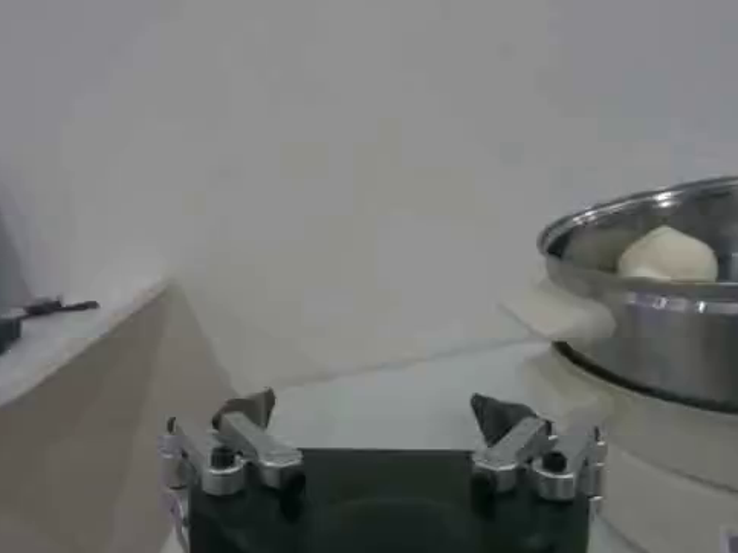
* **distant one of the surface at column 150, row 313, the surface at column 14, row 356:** the surface at column 150, row 313
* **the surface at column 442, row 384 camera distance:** 66.7cm
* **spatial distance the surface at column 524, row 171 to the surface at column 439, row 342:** 26.6cm
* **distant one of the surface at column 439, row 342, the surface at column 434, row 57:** the surface at column 439, row 342
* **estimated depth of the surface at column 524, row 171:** 67.3cm
